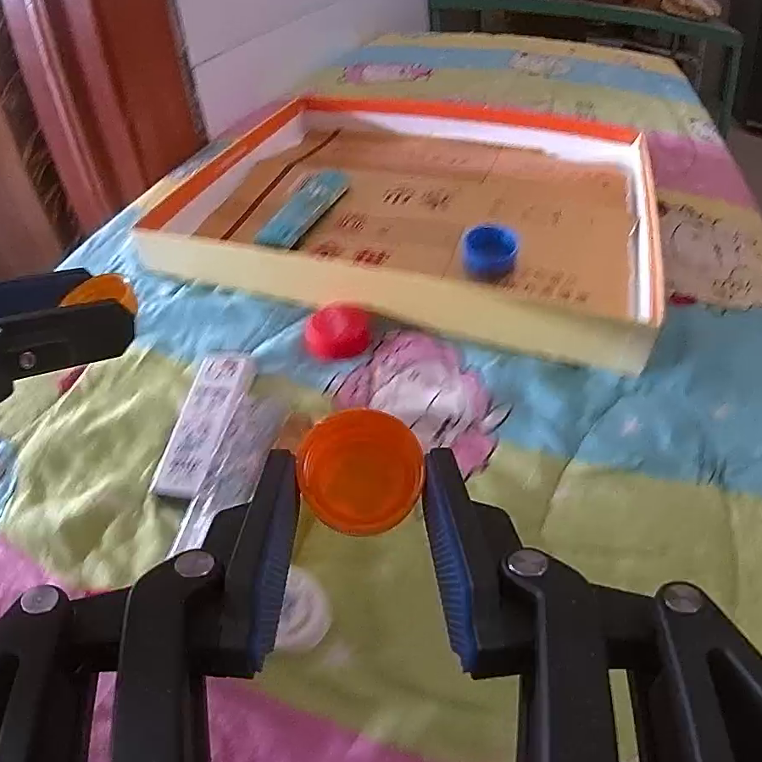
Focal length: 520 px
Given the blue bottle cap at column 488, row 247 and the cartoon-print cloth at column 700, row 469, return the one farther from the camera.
That would be the blue bottle cap.

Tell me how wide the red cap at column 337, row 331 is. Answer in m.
Around 0.032 meters across.

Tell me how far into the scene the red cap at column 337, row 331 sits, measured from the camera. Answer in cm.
About 24.6 centimeters.

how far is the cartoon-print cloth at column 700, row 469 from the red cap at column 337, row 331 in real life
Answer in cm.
Straight line: 17.7 centimeters.

